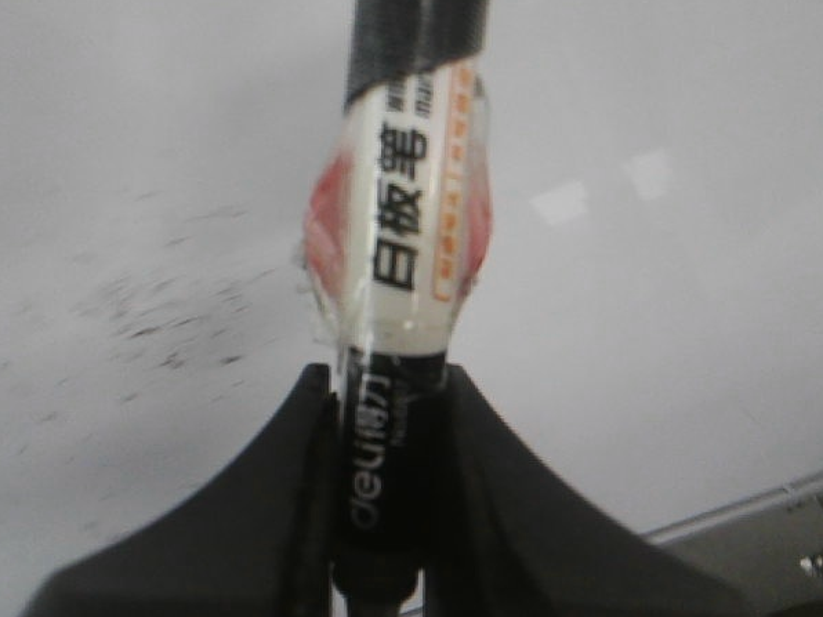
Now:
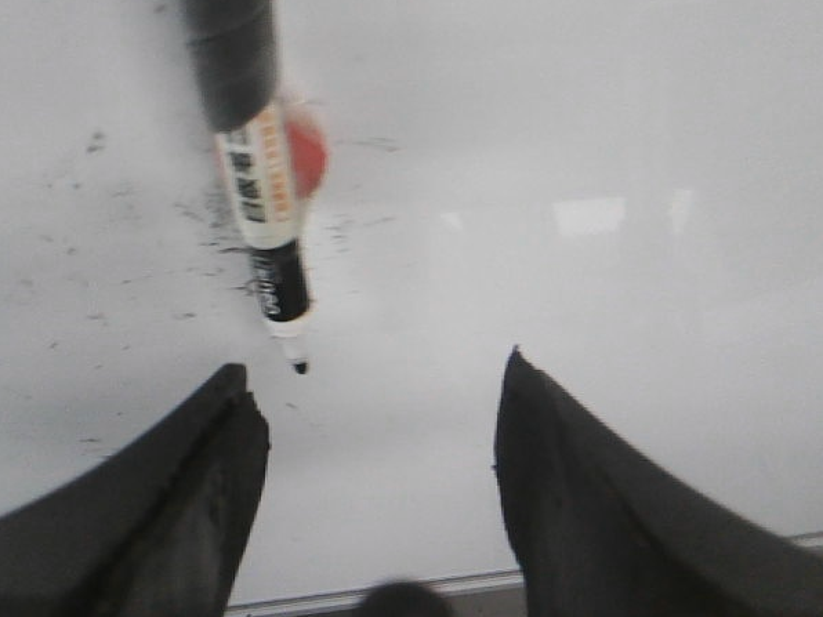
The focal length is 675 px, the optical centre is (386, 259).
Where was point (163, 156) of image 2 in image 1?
[44, 268]
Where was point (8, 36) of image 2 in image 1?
out of view
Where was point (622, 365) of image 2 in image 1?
[547, 348]
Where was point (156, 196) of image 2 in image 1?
[52, 304]
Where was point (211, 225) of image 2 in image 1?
[111, 317]
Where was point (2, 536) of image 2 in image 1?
on the gripper
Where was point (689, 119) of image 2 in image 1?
[500, 116]
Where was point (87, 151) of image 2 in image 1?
out of view
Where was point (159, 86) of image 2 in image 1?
[17, 210]
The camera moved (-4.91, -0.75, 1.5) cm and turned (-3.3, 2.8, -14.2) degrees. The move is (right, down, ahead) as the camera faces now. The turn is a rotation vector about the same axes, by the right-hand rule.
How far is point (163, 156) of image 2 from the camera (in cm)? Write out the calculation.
Match in image 1: (44, 268)
Lens distortion: small
Corrected for the turn = (44, 268) rotated by (3.3, -2.8, 14.2) degrees = (14, 138)
Shift in x = 14 - 163 = -149 px
Pixels from centre = 14 - 386 = -372 px
Depth = (focal length · move right - pixels from centre · move ahead) / shift = (675 · (-4.91) - (-372) · 1.5) / (-149) = (-3314.25 - (-558)) / (-149) = -2756.25 / (-149) = 18.5 cm
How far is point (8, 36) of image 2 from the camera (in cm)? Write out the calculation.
Match in image 1: out of view, so can't triangulate
Depth by eye ≈ 16.2 cm
